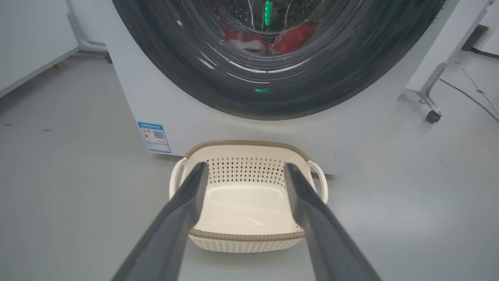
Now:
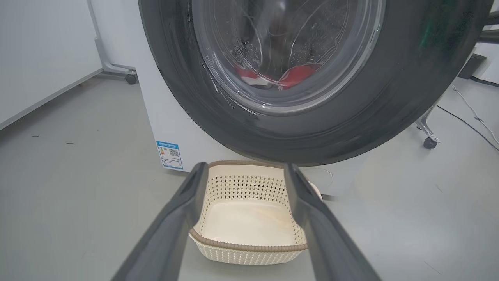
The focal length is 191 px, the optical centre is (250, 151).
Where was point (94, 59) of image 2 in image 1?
[69, 37]
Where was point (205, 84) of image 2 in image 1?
[185, 50]
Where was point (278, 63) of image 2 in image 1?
[273, 22]
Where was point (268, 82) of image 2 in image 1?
[261, 45]
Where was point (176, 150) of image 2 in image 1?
[161, 132]
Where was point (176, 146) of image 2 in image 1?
[160, 127]
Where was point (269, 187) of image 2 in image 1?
[266, 169]
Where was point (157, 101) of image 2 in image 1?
[132, 75]
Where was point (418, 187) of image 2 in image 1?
[422, 163]
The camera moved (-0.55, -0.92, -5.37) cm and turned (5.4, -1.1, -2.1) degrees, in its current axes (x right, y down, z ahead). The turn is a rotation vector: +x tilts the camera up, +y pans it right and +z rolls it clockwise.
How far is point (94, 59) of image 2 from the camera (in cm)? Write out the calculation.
In image 1: (69, 37)
Lens distortion: too large to triangulate
Depth: about 94.5 cm
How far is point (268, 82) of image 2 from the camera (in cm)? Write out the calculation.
In image 1: (261, 45)
Lens distortion: small
Corrected for the turn = (261, 45) rotated by (-5.4, 1.1, 2.1) degrees = (267, 68)
Parallax in y = 68 - 82 = -14 px
Pixels from centre = 68 - 151 = -83 px
Depth = (focal length * move down - pixels from centre * move ahead) / parallax = (191 * (-0.92) - (-83) * (-5.37)) / (-14) = (-175.72 - 445.71) / (-14) = -621.43 / (-14) = 44.4 cm
